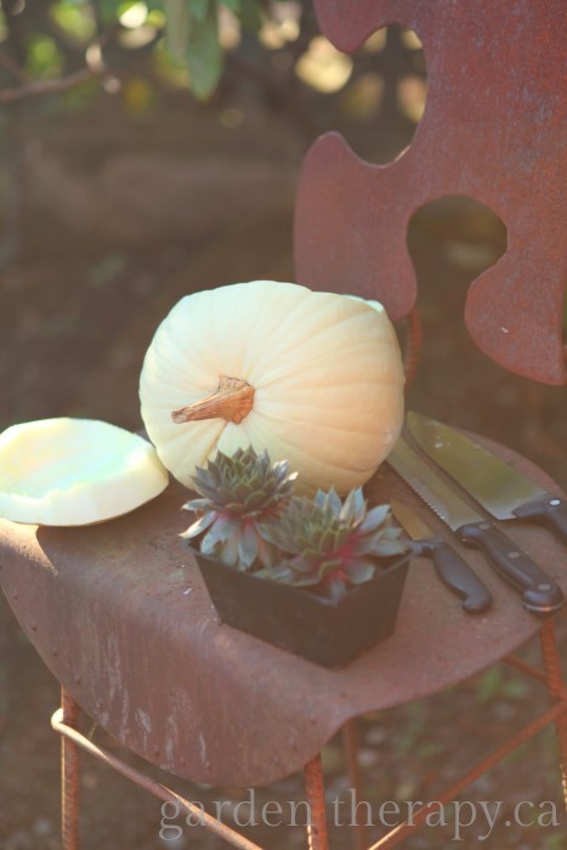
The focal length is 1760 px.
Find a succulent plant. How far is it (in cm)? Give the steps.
Position in the image: (330, 542)
Edge pixels: (261, 571), (401, 531)
Span in pixels = √((401 − 261)² + (571 − 531)²) = 146 px
True span ≈ 10.6 cm
Depth = focal length × true span ÷ span in pixels = 1760 × 10.6 ÷ 146 = 127.8 cm
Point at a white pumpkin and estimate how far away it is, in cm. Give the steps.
Position in the image: (276, 383)
Edge pixels: (142, 370), (402, 392)
Span in pixels = √((402 − 142)² + (392 − 370)²) = 261 px
True span ≈ 22.1 cm
Depth = focal length × true span ÷ span in pixels = 1760 × 22.1 ÷ 261 = 149.0 cm
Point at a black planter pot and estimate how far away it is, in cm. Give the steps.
Position in the image: (308, 610)
Edge pixels: (214, 602), (396, 617)
Span in pixels = √((396 − 214)² + (617 − 602)²) = 183 px
True span ≈ 13.6 cm
Depth = focal length × true span ÷ span in pixels = 1760 × 13.6 ÷ 183 = 130.8 cm
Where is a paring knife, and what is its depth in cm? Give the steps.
Position in the image: (444, 560)
Edge pixels: (391, 499), (486, 608)
Span in pixels = √((486 − 391)² + (608 − 499)²) = 145 px
True span ≈ 11.6 cm
Depth = focal length × true span ÷ span in pixels = 1760 × 11.6 ÷ 145 = 140.8 cm
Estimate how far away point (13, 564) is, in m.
1.523
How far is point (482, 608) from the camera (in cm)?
137.2
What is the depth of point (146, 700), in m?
1.433
